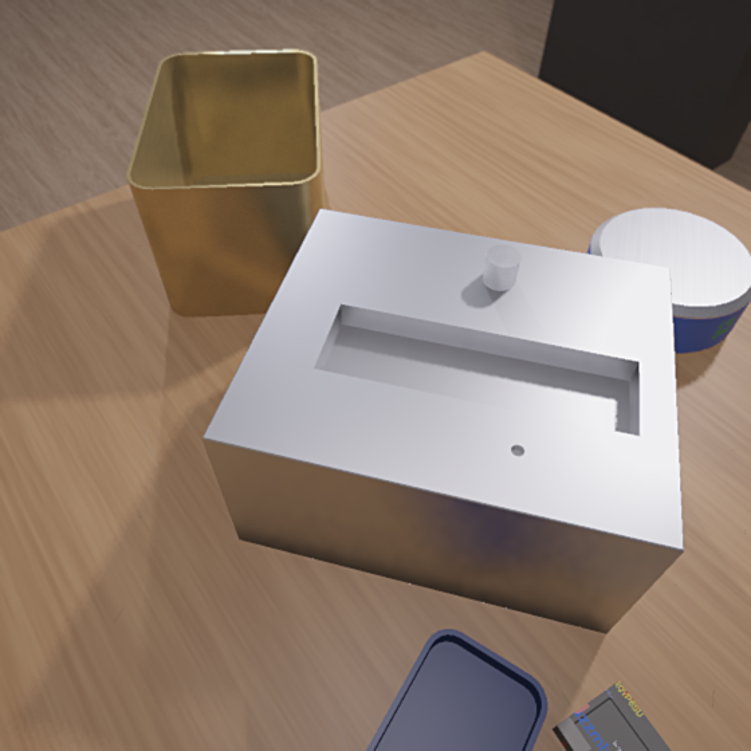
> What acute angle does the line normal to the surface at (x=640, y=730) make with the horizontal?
roughly 90 degrees
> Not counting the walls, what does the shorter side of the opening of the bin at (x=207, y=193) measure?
roughly 3.4 inches
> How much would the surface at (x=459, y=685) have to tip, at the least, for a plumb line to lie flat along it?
roughly 90 degrees
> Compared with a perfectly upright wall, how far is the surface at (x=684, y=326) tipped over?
roughly 0 degrees
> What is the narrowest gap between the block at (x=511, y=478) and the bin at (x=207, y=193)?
roughly 0.6 inches
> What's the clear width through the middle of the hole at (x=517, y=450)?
roughly 0.2 inches
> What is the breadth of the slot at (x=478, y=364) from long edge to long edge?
roughly 1.3 inches
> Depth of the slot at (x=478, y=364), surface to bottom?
roughly 0.4 inches
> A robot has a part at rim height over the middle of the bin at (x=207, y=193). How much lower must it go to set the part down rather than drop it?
roughly 3.2 inches
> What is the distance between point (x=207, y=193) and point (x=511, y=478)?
roughly 7.4 inches
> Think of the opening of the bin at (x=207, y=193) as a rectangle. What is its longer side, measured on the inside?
roughly 5.1 inches
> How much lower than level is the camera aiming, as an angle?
roughly 51 degrees
